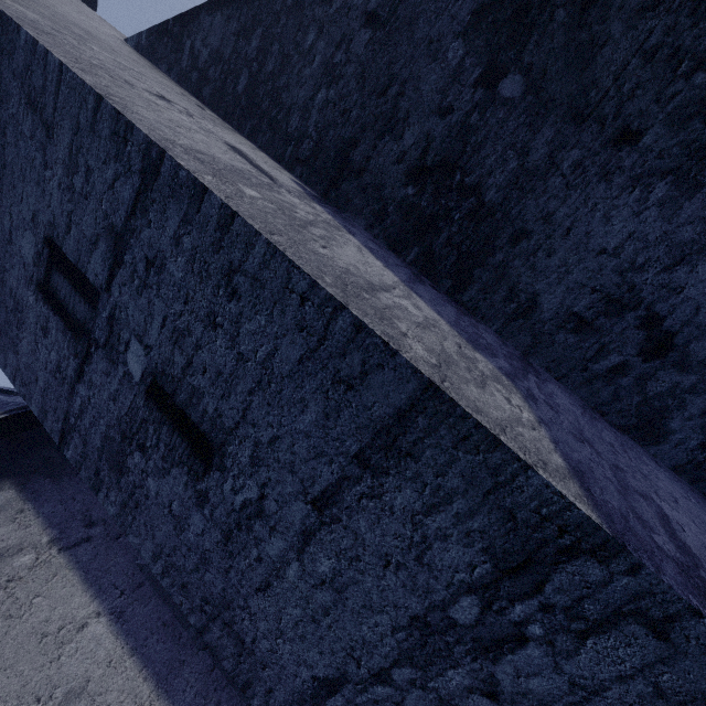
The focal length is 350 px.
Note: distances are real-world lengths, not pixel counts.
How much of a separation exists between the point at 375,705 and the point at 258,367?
2.47 metres

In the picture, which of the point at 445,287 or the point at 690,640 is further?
the point at 445,287

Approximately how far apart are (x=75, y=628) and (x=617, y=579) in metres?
4.60

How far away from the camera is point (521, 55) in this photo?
3.23 m

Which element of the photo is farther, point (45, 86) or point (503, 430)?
point (45, 86)

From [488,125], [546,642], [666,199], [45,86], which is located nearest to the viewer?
[546,642]

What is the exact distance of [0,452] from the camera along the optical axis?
4.12m

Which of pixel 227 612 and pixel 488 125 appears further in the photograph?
pixel 488 125

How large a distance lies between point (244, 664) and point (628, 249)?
16.6 feet

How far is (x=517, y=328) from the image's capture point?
382 centimetres

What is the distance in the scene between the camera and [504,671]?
6.41 feet

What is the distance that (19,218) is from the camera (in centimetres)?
328

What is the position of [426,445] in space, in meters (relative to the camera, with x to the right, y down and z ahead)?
(0.40, 0.50, 1.90)

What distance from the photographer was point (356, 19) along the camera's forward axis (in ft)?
12.9

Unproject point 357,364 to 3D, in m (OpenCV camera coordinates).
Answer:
(0.03, 0.07, 2.00)

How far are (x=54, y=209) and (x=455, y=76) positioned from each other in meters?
3.97

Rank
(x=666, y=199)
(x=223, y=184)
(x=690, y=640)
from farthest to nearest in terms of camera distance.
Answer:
1. (x=666, y=199)
2. (x=223, y=184)
3. (x=690, y=640)

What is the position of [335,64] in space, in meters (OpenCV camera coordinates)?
(-0.20, -3.37, 4.13)

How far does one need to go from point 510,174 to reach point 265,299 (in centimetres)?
293

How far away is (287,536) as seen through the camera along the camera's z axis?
2.51 m

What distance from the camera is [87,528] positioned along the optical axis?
4.05 m

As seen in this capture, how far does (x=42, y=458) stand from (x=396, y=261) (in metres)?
4.88

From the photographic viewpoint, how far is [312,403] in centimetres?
219
